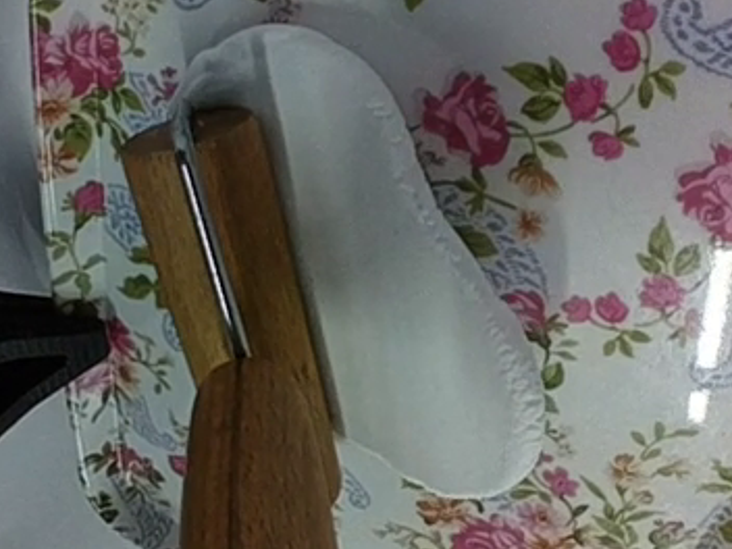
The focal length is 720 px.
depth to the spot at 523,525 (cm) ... 18
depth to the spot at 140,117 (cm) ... 17
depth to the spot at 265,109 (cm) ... 14
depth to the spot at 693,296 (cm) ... 13
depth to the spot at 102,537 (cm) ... 30
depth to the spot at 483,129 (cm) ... 13
